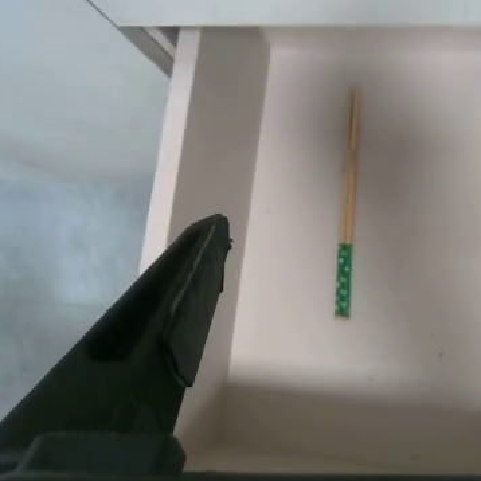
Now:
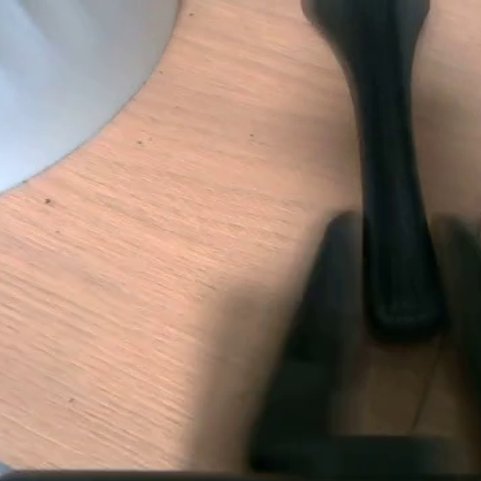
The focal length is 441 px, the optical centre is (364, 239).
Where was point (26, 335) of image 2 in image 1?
out of view
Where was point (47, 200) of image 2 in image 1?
out of view
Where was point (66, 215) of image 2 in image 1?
out of view
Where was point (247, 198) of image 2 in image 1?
out of view
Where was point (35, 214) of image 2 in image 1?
out of view
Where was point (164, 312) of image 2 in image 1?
out of view
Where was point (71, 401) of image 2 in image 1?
out of view
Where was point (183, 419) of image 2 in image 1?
out of view
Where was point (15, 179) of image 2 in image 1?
out of view
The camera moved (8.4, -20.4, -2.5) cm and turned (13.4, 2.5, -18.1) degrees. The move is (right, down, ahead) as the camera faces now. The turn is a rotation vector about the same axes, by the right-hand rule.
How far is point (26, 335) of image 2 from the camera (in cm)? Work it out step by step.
In image 1: out of view, so can't triangulate
Depth by eye ≈ 13.0 cm
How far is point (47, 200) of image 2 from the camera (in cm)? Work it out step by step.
In image 1: out of view, so can't triangulate
Depth by eye ≈ 14.9 cm
